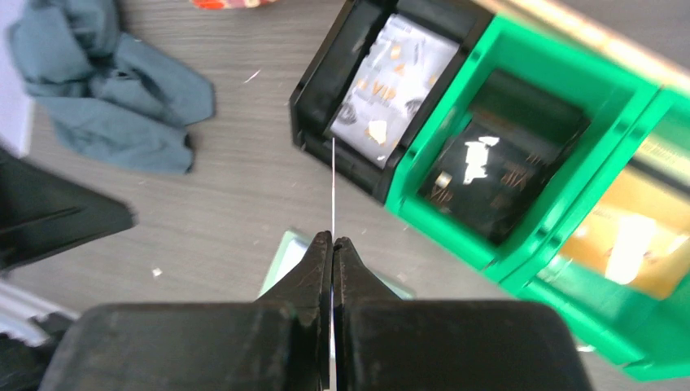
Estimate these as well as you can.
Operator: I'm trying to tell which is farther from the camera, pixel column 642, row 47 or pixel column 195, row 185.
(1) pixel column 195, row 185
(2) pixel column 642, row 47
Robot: 1
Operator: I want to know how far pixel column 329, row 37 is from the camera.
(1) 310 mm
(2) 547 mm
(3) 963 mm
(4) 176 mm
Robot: 1
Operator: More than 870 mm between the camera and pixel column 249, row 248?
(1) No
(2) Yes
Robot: 1
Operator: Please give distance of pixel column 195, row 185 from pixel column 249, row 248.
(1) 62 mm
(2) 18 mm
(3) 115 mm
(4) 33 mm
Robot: 3
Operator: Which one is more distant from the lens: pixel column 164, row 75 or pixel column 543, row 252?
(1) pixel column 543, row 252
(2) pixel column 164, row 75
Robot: 2
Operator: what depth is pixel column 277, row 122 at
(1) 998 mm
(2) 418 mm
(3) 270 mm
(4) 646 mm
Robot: 2
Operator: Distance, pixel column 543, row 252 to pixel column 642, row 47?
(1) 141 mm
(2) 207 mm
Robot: 2
